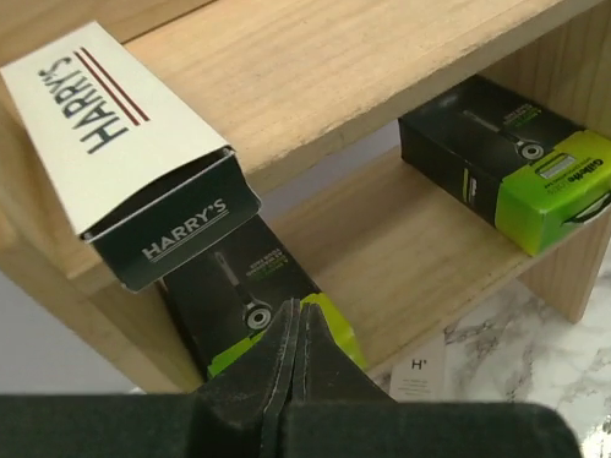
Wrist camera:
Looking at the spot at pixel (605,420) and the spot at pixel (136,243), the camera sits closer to the spot at pixel (136,243).
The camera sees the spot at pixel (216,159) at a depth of 16.5cm.
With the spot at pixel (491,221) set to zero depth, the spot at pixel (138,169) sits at -25.0cm.
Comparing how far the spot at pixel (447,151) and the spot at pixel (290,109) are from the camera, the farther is the spot at pixel (447,151).
